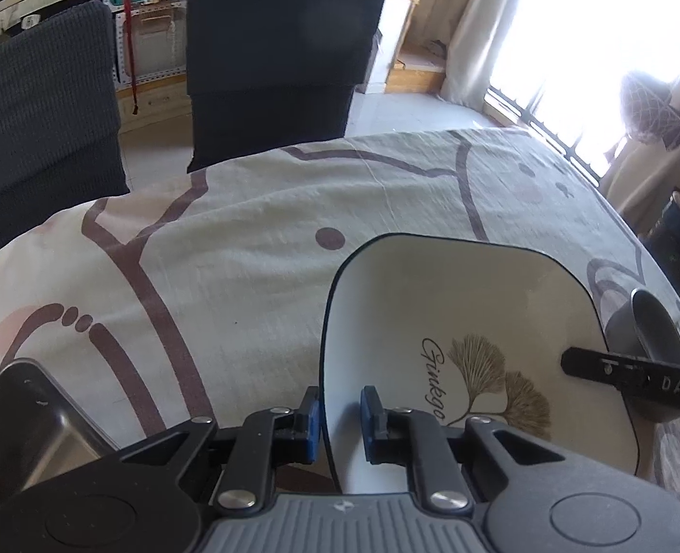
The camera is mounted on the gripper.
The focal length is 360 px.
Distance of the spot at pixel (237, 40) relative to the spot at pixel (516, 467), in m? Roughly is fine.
0.72

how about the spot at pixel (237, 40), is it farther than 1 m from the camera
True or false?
false

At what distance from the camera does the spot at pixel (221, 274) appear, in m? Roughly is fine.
0.20

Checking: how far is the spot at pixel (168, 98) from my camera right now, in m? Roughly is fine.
1.44

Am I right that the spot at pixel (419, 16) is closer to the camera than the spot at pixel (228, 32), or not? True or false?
false

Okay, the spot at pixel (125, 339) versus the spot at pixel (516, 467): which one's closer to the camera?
spot at pixel (516, 467)

